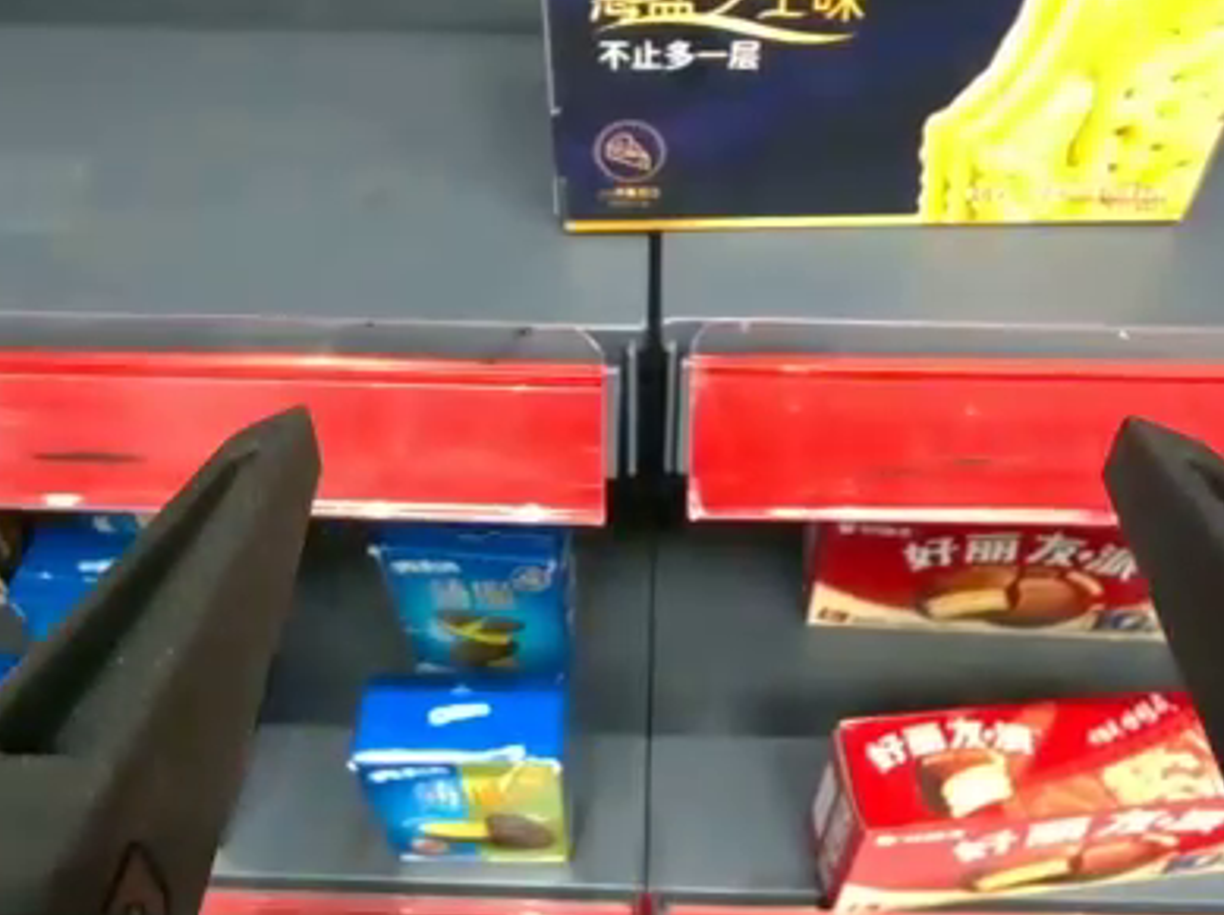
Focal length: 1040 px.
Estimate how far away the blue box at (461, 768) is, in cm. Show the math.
Physical size ≈ 10.1 cm
Endpoints: (353, 768), (561, 768)
Apparent size = 561 - 353 = 208 px
Distance from the camera = focal length × physical size / apparent size = 1040 × 10.1 / 208 = 50.5 cm
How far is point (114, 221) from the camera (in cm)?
26.9
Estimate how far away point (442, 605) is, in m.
0.59
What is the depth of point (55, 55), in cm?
31.5
